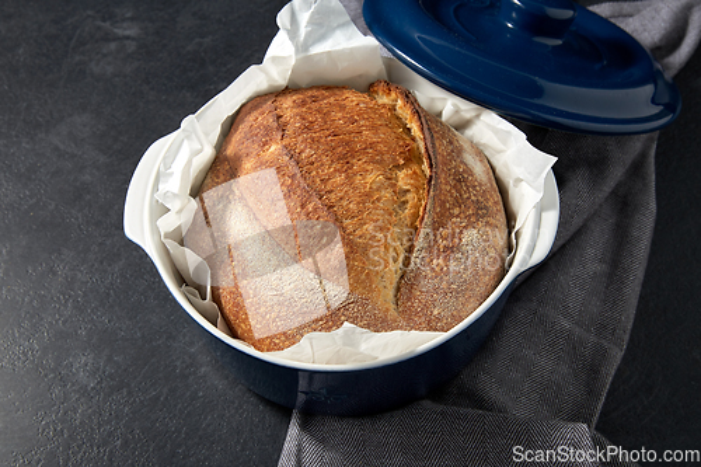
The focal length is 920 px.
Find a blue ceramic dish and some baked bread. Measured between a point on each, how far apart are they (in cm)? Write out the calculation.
Blue ceramic dish: at (355, 376), depth ≈ 56.4 cm
Baked bread: at (346, 218), depth ≈ 58.9 cm
Offset in the image plane ≈ 9.7 cm
Depth offset = 58.9 - 56.4 = 2.5 cm
Total distance = √(offset in the image plane² + depth offset²) = √(9.7² + 2.5²) = 10.0 cm
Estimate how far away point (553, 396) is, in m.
0.675
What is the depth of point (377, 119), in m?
0.640
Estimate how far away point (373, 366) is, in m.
0.554
